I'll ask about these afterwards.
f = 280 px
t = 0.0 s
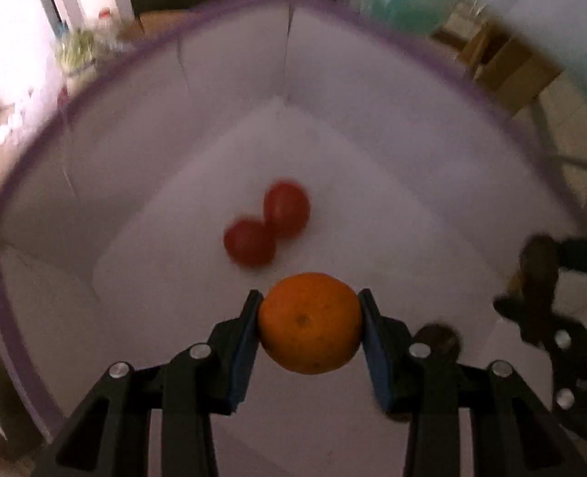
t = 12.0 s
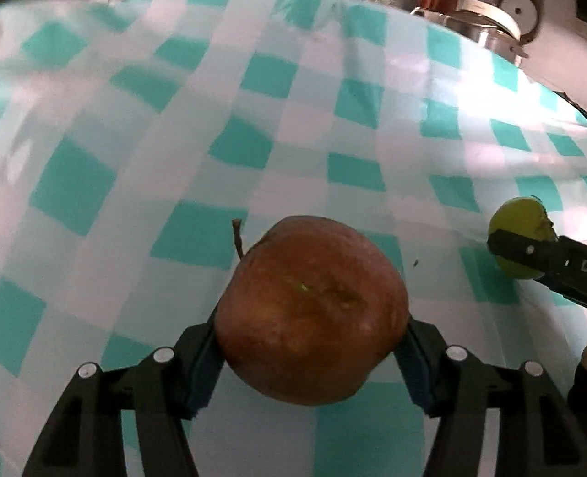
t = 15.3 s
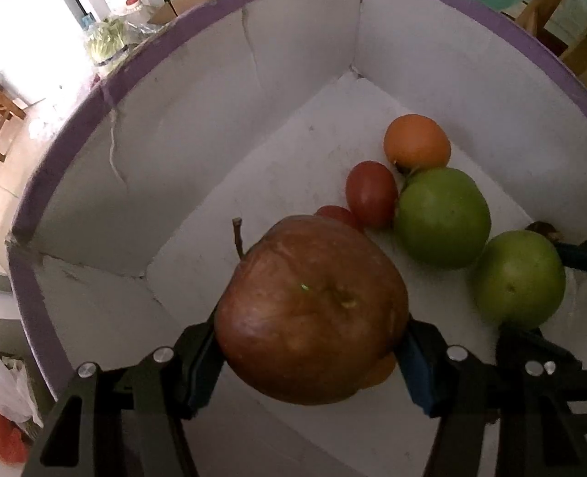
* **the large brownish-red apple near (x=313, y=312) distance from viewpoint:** 0.071 m
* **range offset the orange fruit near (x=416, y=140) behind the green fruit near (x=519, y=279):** 0.036 m
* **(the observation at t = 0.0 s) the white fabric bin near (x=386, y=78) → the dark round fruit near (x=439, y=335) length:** 0.184 m
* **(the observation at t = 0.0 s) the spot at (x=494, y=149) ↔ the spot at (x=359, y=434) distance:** 0.220 m
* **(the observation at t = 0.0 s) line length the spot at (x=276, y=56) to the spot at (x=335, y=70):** 0.051 m
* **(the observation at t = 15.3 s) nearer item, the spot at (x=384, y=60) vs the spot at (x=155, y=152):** the spot at (x=155, y=152)
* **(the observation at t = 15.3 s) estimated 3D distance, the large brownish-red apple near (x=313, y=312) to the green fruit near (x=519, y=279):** 0.122 m
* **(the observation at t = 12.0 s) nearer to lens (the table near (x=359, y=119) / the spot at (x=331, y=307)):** the spot at (x=331, y=307)
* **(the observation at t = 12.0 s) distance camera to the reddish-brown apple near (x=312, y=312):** 0.070 m
